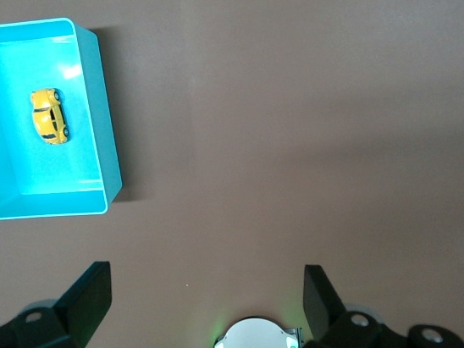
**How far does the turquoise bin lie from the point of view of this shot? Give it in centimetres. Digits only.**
66.9

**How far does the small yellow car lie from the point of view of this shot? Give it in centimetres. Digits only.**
59.4

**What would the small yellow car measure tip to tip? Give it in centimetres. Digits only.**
10.2

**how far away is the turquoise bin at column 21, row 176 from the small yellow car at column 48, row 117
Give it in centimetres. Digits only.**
16.6

